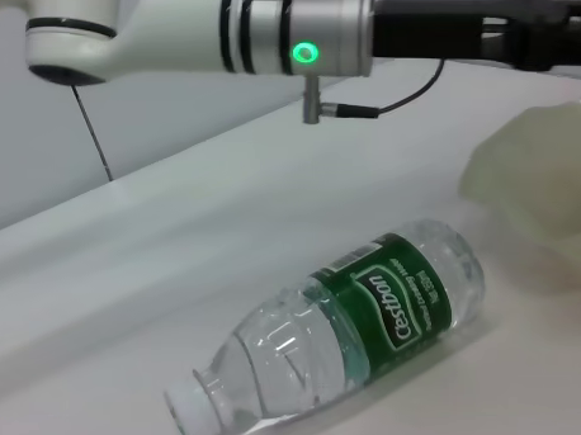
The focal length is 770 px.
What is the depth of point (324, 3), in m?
0.419
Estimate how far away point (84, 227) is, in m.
0.779
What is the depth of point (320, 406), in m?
0.402
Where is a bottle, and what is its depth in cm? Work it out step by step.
Location: (357, 330)
Edges: (294, 286), (354, 390)
Span in the image = √((354 - 294)² + (390 - 286)²) = 120 px
Physical span ≈ 5.9 cm
Depth = focal length · physical span / span in the image = 770 · 5.9 / 120 = 37.9 cm
